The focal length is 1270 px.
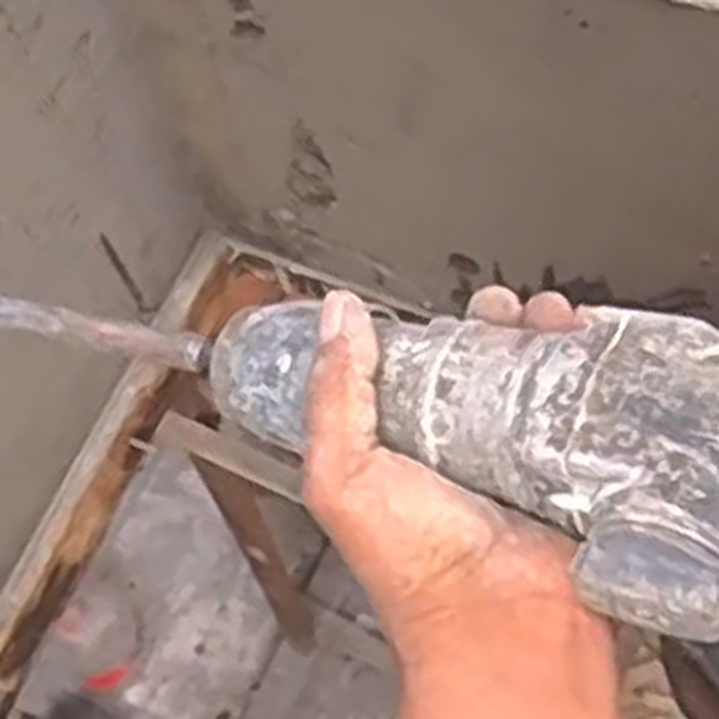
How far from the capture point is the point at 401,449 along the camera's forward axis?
40.3cm

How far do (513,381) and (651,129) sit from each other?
0.295m

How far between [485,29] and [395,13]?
4.9 cm

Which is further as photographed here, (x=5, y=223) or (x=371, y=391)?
(x=5, y=223)

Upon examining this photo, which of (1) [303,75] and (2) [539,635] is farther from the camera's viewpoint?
(1) [303,75]

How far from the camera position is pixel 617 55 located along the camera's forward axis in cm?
58.6

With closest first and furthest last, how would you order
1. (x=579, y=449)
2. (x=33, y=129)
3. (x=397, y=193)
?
(x=579, y=449), (x=33, y=129), (x=397, y=193)

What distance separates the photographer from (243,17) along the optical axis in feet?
2.243

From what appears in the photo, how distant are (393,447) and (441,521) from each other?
3.9 centimetres

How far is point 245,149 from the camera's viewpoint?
80.8cm

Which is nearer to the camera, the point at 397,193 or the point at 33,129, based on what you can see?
the point at 33,129

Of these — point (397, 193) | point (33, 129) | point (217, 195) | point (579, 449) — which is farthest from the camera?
point (217, 195)

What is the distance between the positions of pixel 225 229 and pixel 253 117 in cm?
16.3

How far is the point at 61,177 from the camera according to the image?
2.406ft

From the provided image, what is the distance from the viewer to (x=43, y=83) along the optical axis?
0.679 m

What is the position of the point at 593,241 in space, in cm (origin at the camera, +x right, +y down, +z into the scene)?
(13.8, -7.0, 74.3)

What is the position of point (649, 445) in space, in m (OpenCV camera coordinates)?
(0.080, 0.023, 0.351)

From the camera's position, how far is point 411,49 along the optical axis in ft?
2.134

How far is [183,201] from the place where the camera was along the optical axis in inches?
34.59

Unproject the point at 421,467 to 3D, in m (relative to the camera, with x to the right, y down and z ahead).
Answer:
(0.019, 0.032, 0.389)

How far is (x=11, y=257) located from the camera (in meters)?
0.710

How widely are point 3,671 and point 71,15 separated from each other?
445mm

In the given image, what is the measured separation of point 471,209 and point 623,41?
208mm
